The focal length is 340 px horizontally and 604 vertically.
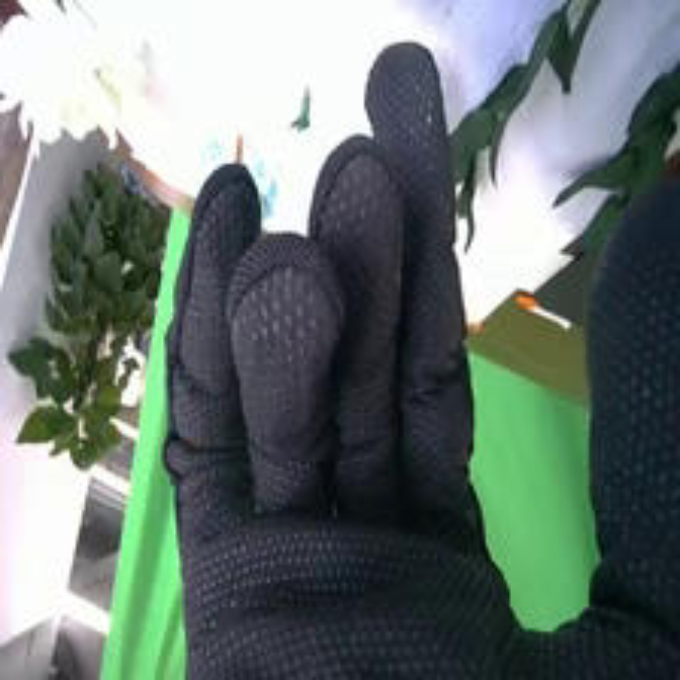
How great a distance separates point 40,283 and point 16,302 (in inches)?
6.15

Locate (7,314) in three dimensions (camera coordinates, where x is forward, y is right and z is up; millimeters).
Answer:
(2171, -2140, 85)

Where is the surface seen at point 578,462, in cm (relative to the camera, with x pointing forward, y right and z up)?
(107.2, 74.1, -22.2)

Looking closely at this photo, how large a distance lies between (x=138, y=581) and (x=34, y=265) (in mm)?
1882

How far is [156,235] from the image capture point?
2.634 metres

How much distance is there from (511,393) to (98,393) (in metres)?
2.763

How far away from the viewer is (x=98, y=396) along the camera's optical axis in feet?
8.274

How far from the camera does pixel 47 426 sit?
7.954ft

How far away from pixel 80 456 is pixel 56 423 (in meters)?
0.206

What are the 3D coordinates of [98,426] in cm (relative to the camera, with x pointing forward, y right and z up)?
(254.0, -182.8, -37.3)

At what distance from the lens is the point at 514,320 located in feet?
0.764

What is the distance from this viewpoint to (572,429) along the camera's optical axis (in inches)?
42.36

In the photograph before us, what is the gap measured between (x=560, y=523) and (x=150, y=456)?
1.365 m

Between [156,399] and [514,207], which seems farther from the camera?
[156,399]

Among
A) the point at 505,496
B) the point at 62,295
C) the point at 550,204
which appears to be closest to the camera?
the point at 550,204

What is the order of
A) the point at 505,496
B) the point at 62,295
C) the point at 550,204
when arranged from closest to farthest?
the point at 550,204 < the point at 505,496 < the point at 62,295

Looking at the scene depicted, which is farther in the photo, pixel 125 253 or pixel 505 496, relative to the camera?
pixel 125 253

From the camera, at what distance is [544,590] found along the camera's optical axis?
1.041 meters

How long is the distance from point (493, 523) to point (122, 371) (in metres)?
2.706

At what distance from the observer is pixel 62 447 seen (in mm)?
2475

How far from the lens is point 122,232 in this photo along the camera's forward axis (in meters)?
2.435

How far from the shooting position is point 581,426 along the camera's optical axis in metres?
1.081

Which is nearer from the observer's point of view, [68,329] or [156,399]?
[156,399]
